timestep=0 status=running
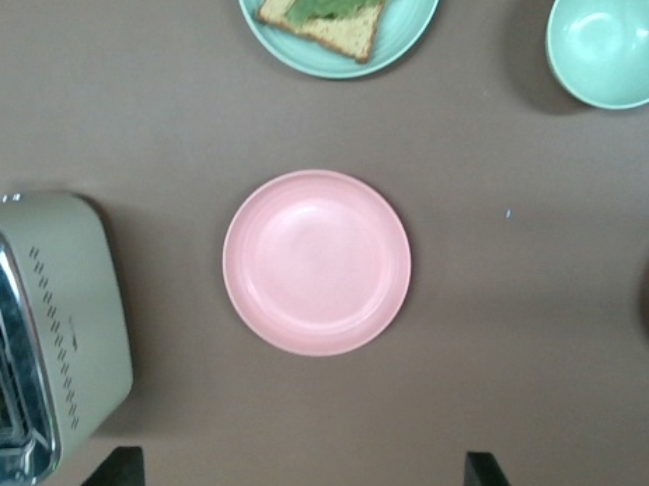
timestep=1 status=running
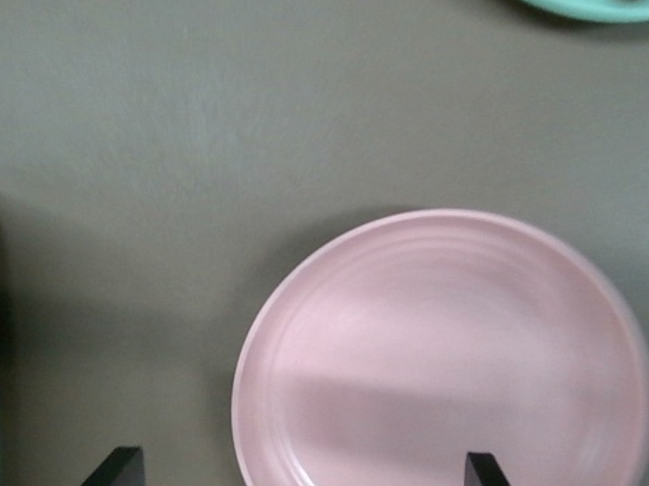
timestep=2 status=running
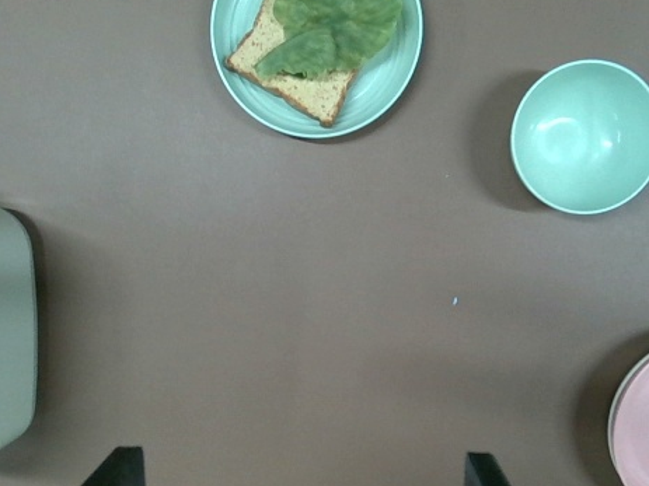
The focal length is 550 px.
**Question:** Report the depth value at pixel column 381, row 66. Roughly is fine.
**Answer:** 0.53 metres

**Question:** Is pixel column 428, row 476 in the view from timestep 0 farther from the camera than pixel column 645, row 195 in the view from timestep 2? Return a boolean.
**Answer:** True

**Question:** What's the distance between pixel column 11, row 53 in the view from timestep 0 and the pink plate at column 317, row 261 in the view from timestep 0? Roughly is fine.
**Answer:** 0.39 metres

